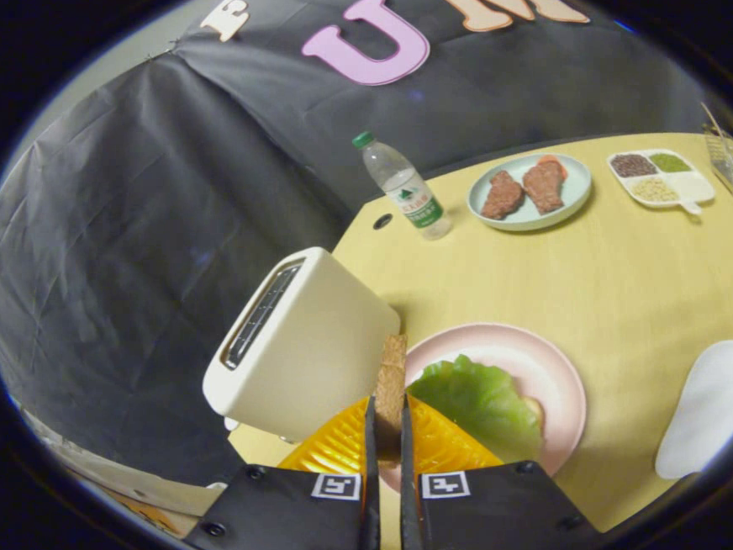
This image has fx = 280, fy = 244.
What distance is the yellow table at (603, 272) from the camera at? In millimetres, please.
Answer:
207 millimetres
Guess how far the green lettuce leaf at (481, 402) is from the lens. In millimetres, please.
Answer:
184 millimetres
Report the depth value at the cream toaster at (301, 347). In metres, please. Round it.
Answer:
0.24 metres
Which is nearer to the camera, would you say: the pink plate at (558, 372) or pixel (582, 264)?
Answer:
The pink plate at (558, 372)
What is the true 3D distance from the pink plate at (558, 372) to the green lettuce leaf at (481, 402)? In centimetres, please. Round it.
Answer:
7 centimetres
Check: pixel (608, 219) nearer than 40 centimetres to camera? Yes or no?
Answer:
Yes
